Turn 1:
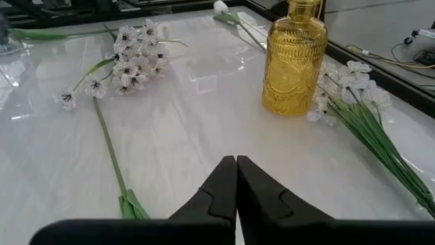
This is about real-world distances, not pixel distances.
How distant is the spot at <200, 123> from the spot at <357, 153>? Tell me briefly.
Around 171 mm.

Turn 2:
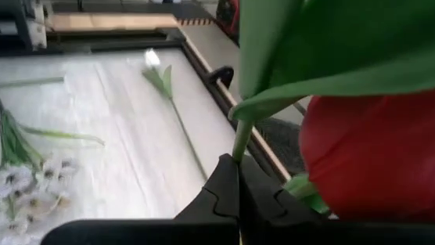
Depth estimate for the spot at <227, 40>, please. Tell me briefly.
Close to 2517 mm.

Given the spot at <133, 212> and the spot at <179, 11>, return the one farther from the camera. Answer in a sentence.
The farther one is the spot at <179, 11>.

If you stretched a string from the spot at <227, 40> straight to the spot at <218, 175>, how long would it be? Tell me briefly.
Approximately 2573 mm.

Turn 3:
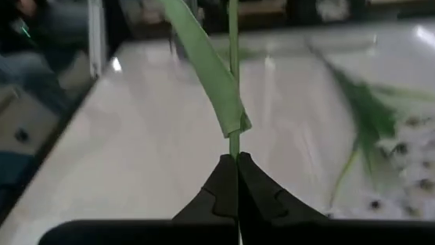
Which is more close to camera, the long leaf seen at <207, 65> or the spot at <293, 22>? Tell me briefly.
The long leaf seen at <207, 65>, I think.

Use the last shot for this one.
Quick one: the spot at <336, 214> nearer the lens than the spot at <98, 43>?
yes

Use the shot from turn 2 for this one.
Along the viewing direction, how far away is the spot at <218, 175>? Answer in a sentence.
The spot at <218, 175> sits about 84 mm away.

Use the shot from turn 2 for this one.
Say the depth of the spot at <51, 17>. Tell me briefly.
Roughly 561 mm.

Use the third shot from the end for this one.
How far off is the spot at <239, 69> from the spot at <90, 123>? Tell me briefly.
Roughly 230 mm in a straight line.

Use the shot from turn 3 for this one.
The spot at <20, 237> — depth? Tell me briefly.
Approximately 233 mm.

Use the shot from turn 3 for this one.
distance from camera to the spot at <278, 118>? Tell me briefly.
Close to 316 mm.

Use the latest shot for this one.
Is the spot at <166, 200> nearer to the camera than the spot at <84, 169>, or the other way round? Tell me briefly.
Should be the spot at <166, 200>.

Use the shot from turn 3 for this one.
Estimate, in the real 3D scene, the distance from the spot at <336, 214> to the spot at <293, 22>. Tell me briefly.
About 375 mm apart.

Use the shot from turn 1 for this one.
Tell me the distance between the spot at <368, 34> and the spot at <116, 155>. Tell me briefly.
Roughly 3216 mm.

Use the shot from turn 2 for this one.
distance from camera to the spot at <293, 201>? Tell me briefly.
About 67 mm from the camera.

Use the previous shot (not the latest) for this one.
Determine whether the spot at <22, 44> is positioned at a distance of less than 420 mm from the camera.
yes

